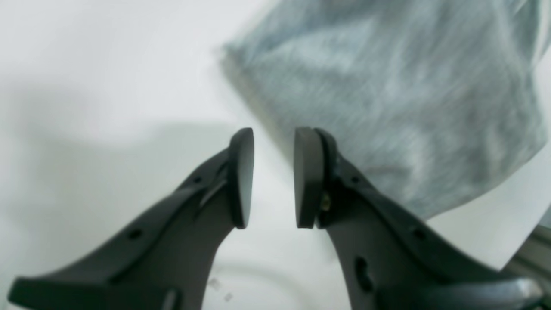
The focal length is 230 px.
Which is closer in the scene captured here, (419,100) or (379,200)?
(379,200)

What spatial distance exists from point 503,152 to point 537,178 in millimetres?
49

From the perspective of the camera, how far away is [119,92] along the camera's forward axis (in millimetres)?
161

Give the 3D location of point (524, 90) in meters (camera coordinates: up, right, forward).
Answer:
(0.053, 0.194, 0.181)

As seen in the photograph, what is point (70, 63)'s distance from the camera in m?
0.16

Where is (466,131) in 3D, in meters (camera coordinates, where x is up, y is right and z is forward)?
(0.020, 0.146, 0.182)

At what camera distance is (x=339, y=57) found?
0.549 feet

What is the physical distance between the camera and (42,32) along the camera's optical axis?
152 mm

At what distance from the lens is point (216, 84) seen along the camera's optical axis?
0.542ft

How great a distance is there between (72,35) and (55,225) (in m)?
0.14

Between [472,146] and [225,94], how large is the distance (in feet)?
0.64

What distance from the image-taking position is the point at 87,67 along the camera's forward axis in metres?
0.16

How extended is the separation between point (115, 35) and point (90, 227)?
0.453ft

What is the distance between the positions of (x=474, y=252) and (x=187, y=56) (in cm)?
28.7

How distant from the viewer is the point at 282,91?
0.556 ft

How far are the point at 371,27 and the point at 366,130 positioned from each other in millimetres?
73

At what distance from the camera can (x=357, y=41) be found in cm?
16.6

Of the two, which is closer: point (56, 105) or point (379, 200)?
point (379, 200)

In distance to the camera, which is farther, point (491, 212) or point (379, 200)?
point (491, 212)

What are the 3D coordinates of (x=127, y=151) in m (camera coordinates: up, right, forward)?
(0.004, -0.109, 0.166)

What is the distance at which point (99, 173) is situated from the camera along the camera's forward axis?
167mm
